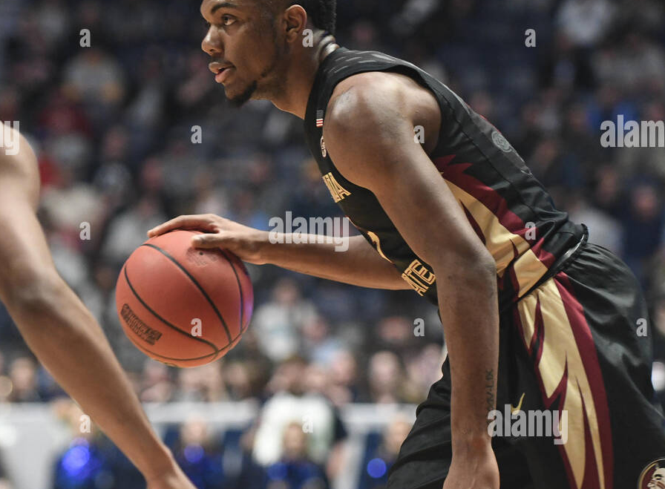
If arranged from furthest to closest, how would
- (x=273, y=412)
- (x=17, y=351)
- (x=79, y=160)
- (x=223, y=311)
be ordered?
(x=79, y=160), (x=17, y=351), (x=273, y=412), (x=223, y=311)

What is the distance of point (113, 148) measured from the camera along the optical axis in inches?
428

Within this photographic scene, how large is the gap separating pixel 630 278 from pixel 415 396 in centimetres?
497

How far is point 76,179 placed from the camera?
1070 centimetres

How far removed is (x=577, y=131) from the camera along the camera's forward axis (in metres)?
10.3

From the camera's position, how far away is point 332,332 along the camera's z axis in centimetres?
914

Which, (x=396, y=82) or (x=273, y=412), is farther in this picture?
(x=273, y=412)

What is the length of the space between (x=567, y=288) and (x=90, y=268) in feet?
24.5

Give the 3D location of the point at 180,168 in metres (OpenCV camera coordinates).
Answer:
(-1.49, -0.75, 10.67)

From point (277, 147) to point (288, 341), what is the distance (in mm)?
2622

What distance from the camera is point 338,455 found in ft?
24.6

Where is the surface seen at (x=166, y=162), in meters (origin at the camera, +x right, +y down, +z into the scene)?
(-1.64, -0.81, 10.71)

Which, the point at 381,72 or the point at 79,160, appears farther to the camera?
the point at 79,160

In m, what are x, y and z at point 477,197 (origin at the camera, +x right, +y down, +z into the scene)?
(0.39, -0.13, 2.90)

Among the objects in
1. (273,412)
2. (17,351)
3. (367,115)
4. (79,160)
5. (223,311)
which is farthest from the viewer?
(79,160)

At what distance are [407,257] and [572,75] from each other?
8.82 meters

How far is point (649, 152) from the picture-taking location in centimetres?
1031

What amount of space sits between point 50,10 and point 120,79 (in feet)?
4.89

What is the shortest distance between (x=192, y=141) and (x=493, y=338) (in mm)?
8762

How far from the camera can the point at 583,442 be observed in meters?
2.77

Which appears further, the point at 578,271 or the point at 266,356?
the point at 266,356

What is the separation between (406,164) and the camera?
2616mm

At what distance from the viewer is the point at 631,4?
465 inches
